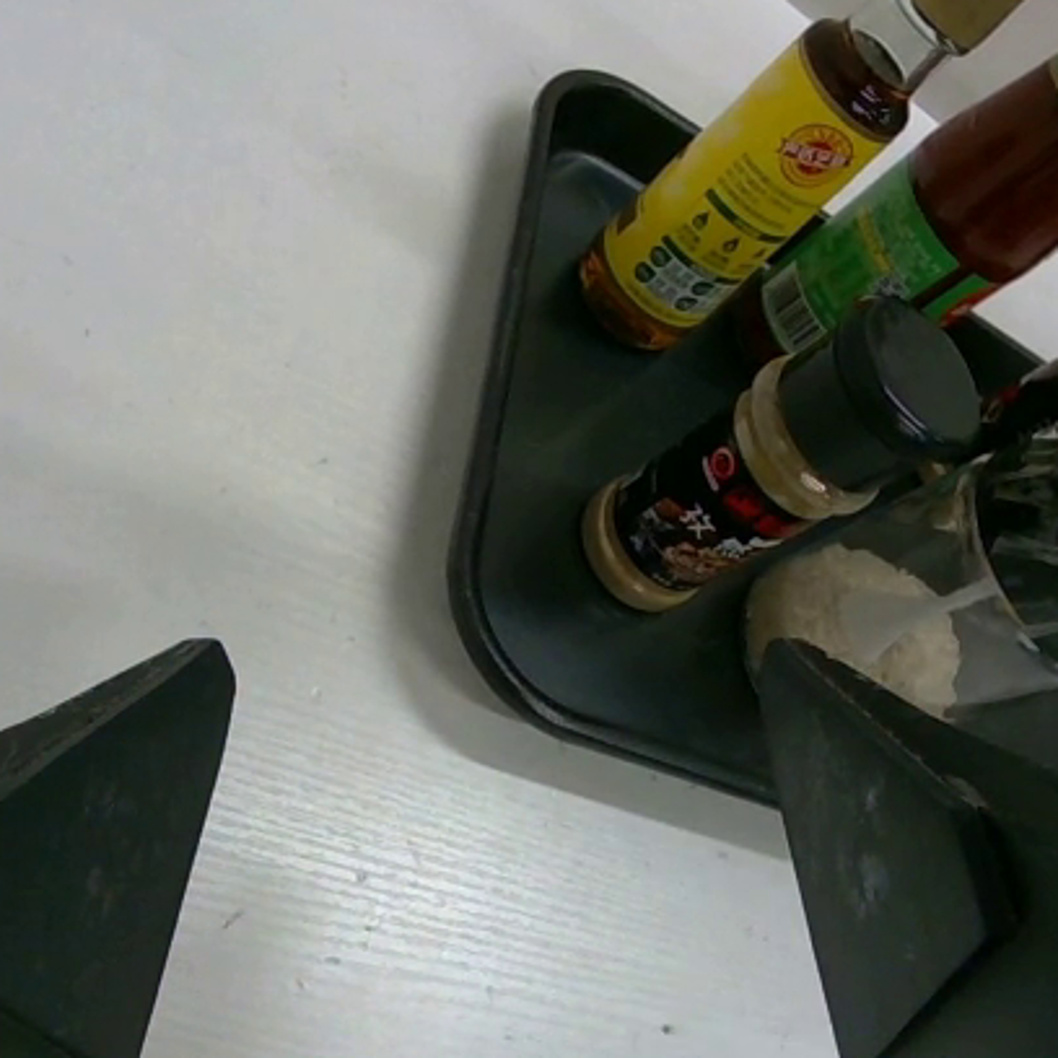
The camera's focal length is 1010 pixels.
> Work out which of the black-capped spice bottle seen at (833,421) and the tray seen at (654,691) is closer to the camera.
The black-capped spice bottle sits closer.
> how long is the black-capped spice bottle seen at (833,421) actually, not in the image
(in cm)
10.8 cm, roughly.
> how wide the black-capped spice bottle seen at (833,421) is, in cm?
Just about 3.5 cm.
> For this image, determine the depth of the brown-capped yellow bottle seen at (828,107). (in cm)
The camera is 25.5 cm from the brown-capped yellow bottle seen at (828,107).
